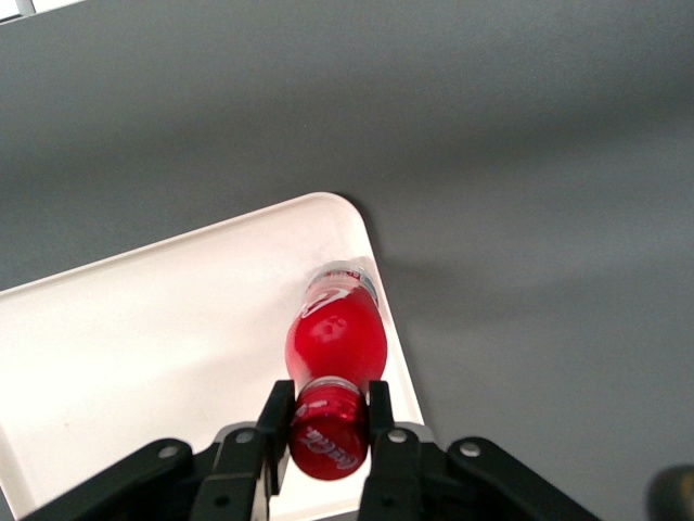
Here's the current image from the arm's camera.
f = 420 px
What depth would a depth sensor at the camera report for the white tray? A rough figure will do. roughly 350 millimeters
